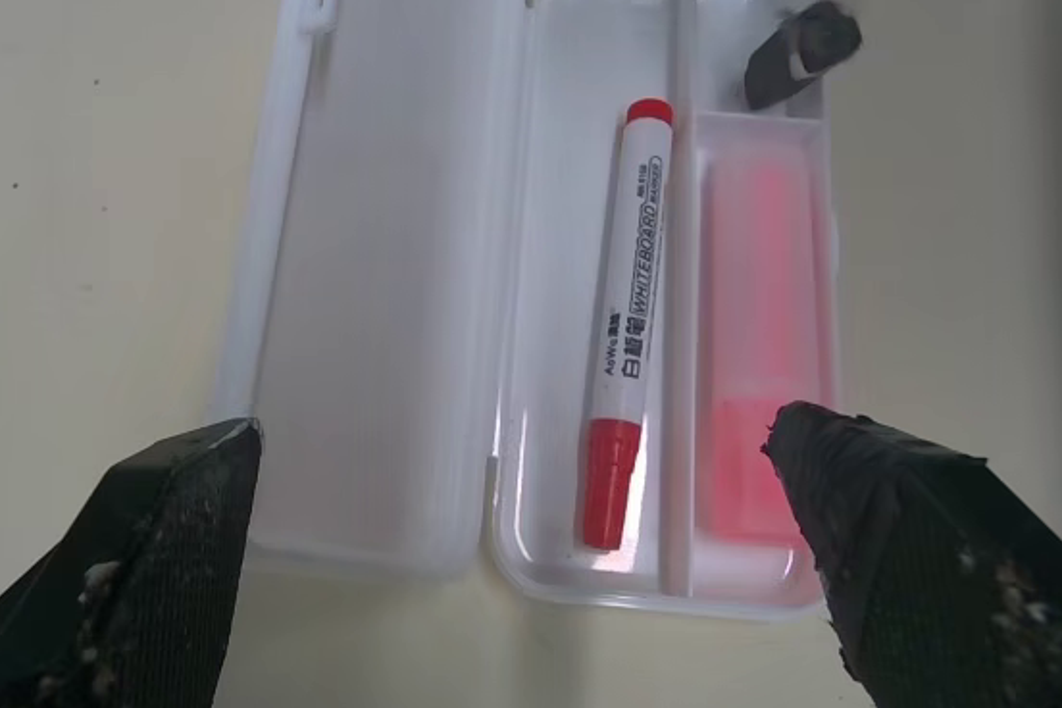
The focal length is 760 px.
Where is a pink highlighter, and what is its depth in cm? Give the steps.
Position in the image: (762, 268)
Endpoints: (710, 344), (816, 344)
Apparent span = 816 - 710 = 106 px
Physical span ≈ 2.9 cm
Distance = focal length · physical span / apparent span = 760 · 2.9 / 106 = 20.8 cm
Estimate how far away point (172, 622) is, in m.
0.07
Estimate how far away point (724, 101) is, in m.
0.24
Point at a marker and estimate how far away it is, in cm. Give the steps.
Position in the image: (639, 220)
Endpoints: (599, 320), (652, 327)
Apparent span = √((652 - 599)² + (327 - 320)²) = 53 px
Physical span ≈ 1.4 cm
Distance = focal length · physical span / apparent span = 760 · 1.4 / 53 = 20.1 cm
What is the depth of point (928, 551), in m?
0.07
